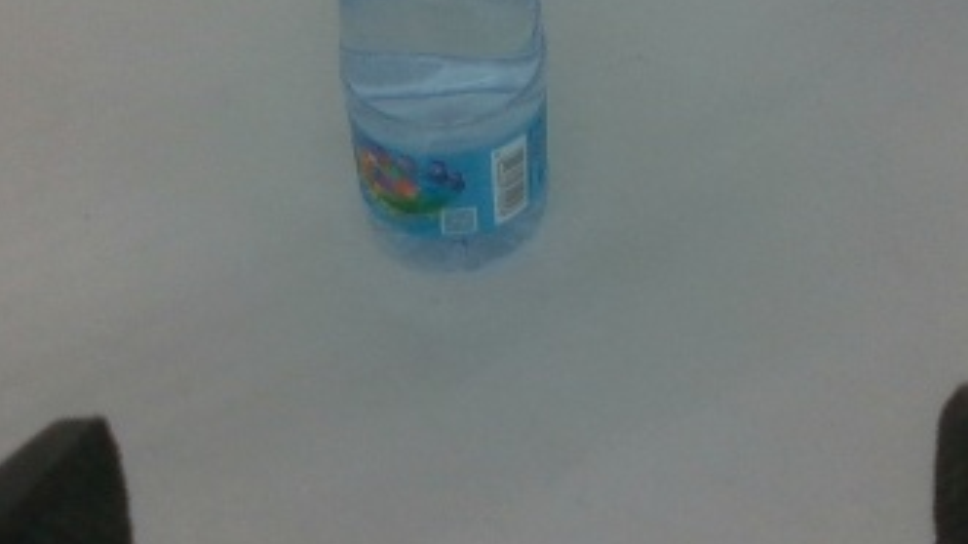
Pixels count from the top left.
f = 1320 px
The distance separating the bottle from the fingertips is 10.9 inches.
